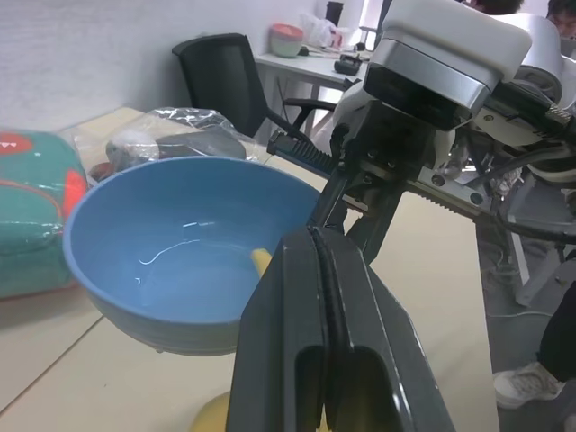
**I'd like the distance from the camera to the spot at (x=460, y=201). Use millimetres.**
about 165 mm

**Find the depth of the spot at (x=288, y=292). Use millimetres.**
about 62 mm

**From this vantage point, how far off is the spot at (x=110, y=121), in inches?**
about 30.9 in

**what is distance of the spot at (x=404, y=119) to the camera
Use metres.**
about 0.159 m

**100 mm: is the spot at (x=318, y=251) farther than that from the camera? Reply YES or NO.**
NO

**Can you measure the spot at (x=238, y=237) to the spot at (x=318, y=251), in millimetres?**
about 150 mm

